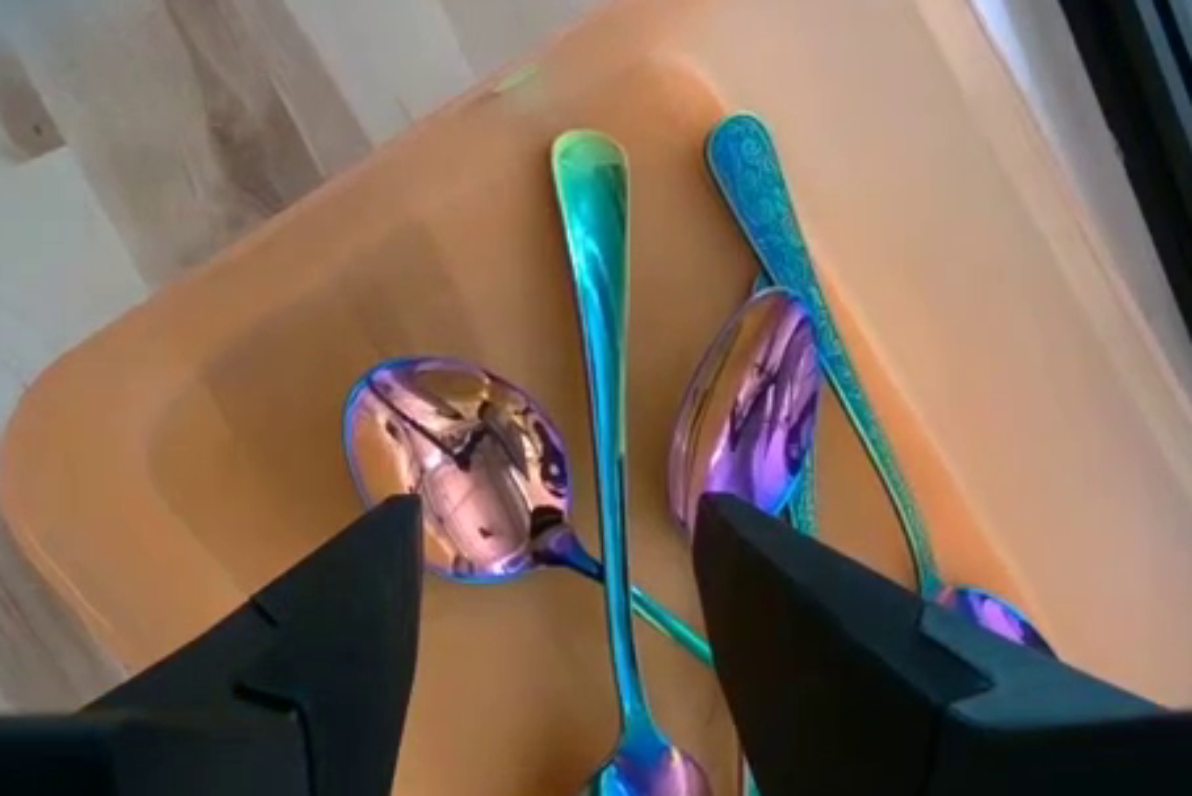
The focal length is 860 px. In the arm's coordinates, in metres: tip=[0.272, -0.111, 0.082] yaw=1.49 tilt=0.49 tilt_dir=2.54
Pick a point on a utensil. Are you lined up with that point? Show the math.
Utensil: at (455, 440)
Spot straight below the gripper: (476, 510)
Gap right in the picture ≈ -0.005 m
Gap up in the picture ≈ 0.014 m
Picture right, in the arm's axes = (cos(yaw), sin(yaw)) = (cos(1.49), sin(1.49)) = (0.081, 0.997)
Picture up, in the arm's axes = (-sin(yaw), cos(yaw)) = (-0.997, 0.081)
Move = gap right * picture right + gap up * picture up = -0.005 * (0.081, 0.997) + 0.014 * (-0.997, 0.081) = (-0.014, -0.004) m
Goal = tip + move = (0.272, -0.111) + (-0.014, -0.004) = (0.258, -0.115) m
Length of the move = sqrt((-0.014)^2 + (-0.004)^2) = 0.015 m
Lined up (within 0.02 m)? 0.015 < 0.02, so yes
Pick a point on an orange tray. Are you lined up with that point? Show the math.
Orange tray: at (174, 466)
Spot straight below the gripper: (476, 510)
Gap right in the picture ≈ -0.059 m
Gap up in the picture ≈ 0.007 m
Picture right, in the arm's axes = (cos(yaw), sin(yaw)) = (cos(1.49), sin(1.49)) = (0.081, 0.997)
Picture up, in the arm's axes = (-sin(yaw), cos(yaw)) = (-0.997, 0.081)
Move = gap right * picture right + gap up * picture up = -0.059 * (0.081, 0.997) + 0.007 * (-0.997, 0.081) = (-0.012, -0.058) m
Goal = tip + move = (0.272, -0.111) + (-0.012, -0.058) = (0.260, -0.169) m
Length of the move = sqrt((-0.012)^2 + (-0.058)^2) = 0.059 m
Lined up (within 0.02 m)? 0.059 >= 0.02, so no
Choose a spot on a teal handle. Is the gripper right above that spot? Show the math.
Teal handle: at (746, 172)
Spot straight below the gripper: (476, 510)
Gap right in the picture ≈ 0.075 m
Gap up in the picture ≈ 0.081 m
Picture right, in the arm's axes = (cos(yaw), sin(yaw)) = (cos(1.49), sin(1.49)) = (0.081, 0.997)
Picture up, in the arm's axes = (-sin(yaw), cos(yaw)) = (-0.997, 0.081)
Move = gap right * picture right + gap up * picture up = 0.075 * (0.081, 0.997) + 0.081 * (-0.997, 0.081) = (-0.075, 0.081) m
Goal = tip + move = (0.272, -0.111) + (-0.075, 0.081) = (0.197, -0.030) m
Length of the move = sqrt((-0.075)^2 + 0.081^2) = 0.110 m
Lined up (within 0.02 m)? 0.110 >= 0.02, so no
